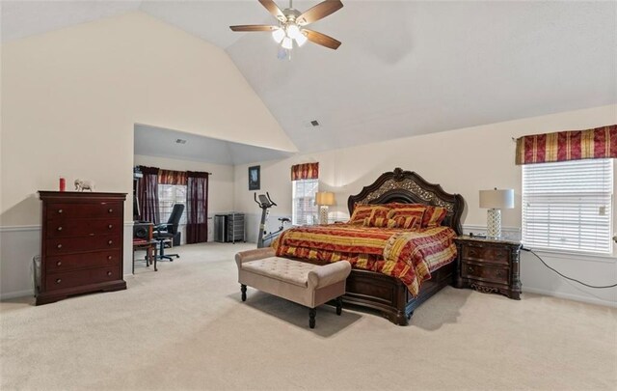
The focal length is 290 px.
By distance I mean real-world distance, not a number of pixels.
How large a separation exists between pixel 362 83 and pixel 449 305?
3.46 m

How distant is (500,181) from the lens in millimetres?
4297

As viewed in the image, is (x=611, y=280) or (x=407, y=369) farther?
(x=611, y=280)

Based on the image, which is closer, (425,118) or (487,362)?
(487,362)

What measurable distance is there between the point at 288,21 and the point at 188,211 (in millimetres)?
6636

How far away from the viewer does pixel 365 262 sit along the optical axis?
10.4 feet

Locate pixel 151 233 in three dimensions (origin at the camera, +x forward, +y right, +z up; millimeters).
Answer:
(5324, -2879, -691)

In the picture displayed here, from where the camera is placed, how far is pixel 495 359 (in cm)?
224

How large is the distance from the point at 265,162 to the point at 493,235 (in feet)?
19.3

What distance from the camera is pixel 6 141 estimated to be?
350cm

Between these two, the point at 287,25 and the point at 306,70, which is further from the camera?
the point at 306,70

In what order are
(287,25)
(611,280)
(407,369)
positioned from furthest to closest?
(611,280), (287,25), (407,369)

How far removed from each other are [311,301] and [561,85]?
12.9ft

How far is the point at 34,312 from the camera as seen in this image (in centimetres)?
312

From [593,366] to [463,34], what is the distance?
3.46 metres

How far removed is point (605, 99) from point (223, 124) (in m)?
5.62

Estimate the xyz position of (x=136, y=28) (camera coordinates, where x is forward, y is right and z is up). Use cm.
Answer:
(439, -261, 252)

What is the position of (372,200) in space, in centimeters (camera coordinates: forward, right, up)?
(560, 124, -9)

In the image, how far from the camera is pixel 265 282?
3193 mm

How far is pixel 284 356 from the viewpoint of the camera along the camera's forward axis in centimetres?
228

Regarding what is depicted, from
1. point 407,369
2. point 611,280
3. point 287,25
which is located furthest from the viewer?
point 611,280

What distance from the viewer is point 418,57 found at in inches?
155

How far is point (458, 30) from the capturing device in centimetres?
344
